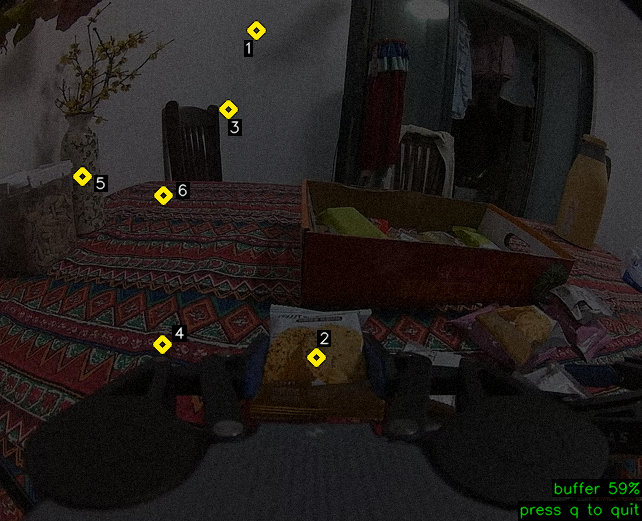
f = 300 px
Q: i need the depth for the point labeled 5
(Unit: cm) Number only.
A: 33.0
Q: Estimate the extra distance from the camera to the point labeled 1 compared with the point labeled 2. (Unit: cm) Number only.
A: 124.9
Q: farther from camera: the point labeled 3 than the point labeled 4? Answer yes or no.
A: Yes
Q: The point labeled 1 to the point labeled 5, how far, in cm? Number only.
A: 168.8
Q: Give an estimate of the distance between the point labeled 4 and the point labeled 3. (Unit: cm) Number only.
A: 138.2
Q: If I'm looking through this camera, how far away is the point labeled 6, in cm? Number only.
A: 57.5
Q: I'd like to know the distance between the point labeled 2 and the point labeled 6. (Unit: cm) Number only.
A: 58.6
